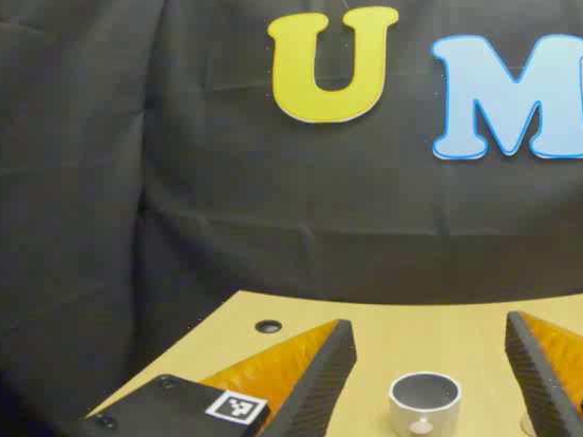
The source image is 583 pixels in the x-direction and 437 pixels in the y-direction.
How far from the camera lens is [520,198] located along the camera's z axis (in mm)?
521

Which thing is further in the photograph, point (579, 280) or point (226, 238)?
point (226, 238)

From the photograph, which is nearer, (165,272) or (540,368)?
(540,368)

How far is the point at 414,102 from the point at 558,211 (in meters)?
0.375

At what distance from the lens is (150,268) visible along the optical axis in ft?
2.991

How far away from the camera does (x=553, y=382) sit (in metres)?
0.065

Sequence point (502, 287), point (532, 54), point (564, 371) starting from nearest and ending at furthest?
point (564, 371)
point (532, 54)
point (502, 287)

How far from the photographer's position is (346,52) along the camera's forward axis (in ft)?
1.906

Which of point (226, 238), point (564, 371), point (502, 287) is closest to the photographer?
point (564, 371)

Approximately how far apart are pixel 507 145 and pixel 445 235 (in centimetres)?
23.1

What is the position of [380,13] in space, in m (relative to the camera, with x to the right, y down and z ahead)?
(0.142, -0.453, 0.531)

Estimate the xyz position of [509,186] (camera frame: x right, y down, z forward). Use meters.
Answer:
(0.397, -0.060, 0.524)

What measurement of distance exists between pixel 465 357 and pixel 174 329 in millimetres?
787

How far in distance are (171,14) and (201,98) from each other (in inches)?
12.69

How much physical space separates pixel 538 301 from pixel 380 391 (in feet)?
1.347

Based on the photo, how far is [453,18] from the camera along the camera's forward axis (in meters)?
0.475

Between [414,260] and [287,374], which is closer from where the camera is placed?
[287,374]

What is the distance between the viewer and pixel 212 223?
79.9cm

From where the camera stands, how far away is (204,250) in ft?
2.713

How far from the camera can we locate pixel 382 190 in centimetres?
62.3

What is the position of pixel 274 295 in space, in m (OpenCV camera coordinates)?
(-0.050, 0.200, 0.776)

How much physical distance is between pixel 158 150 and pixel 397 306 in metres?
0.699

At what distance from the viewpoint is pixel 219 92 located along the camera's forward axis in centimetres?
71.3
